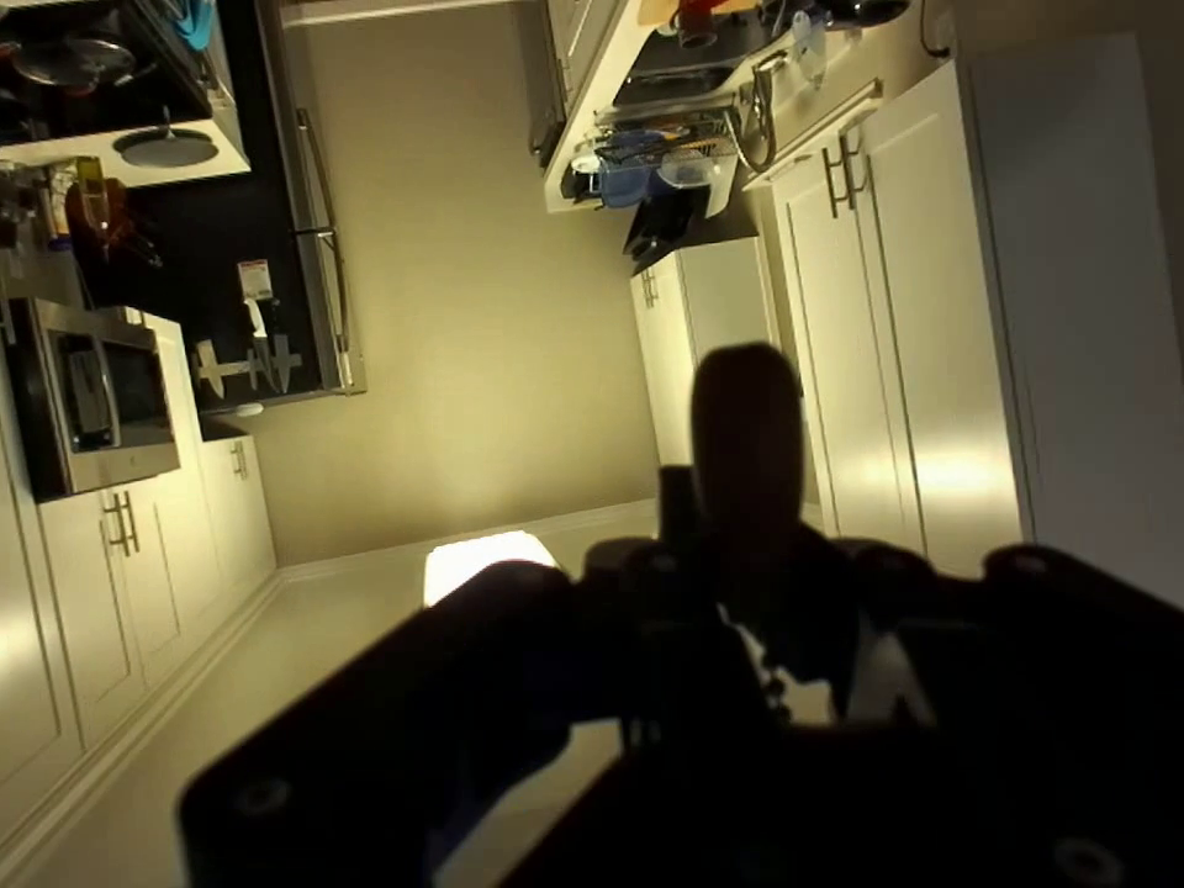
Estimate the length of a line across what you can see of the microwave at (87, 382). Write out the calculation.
Actual span ≈ 40.3 cm
Endpoints: (74, 308), (106, 486)
Apparent span = √((106 - 74)² + (486 - 308)²) = 181 px
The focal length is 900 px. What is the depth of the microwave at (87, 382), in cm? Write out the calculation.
Distance from the camera = focal length × actual span / apparent span = 900 × 40.3 / 181 = 200.4 cm
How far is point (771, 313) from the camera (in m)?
3.774
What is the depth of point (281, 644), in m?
2.825
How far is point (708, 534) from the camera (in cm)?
12.9
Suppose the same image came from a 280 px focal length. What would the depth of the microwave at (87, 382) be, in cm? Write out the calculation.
Distance from the camera = focal length × actual span / apparent span = 280 × 40.3 / 181 = 62.3 cm
